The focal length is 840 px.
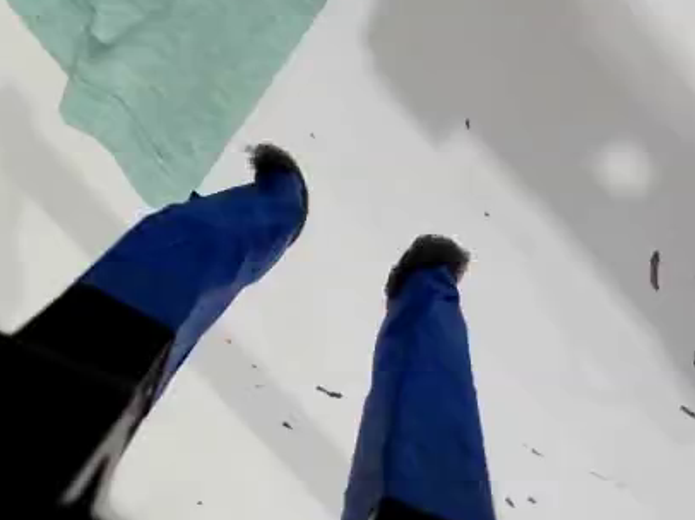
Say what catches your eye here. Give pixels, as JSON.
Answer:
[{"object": "t-shirt", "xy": [175, 7]}]

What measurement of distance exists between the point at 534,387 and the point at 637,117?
0.090m

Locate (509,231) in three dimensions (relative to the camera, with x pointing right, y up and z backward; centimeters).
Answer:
(4.5, 0.8, -23.0)

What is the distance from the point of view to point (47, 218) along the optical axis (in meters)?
0.334

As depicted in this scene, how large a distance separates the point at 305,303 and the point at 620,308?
10.8cm

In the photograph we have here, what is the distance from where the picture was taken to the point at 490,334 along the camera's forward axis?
24.9cm

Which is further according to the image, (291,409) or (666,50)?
(291,409)

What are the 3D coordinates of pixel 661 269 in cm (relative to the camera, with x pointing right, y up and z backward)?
(8.0, -0.2, -21.1)

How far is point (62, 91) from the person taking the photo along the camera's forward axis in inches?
11.61

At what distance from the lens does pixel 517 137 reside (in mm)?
215

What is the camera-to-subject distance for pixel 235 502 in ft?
1.198

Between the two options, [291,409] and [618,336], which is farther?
[291,409]

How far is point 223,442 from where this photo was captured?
34.9 cm

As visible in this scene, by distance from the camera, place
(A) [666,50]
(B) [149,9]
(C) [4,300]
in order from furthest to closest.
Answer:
(C) [4,300] > (B) [149,9] > (A) [666,50]

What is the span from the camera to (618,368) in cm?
23.1

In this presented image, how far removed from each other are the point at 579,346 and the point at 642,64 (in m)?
0.081

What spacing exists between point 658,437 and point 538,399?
0.036m

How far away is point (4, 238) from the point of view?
357mm
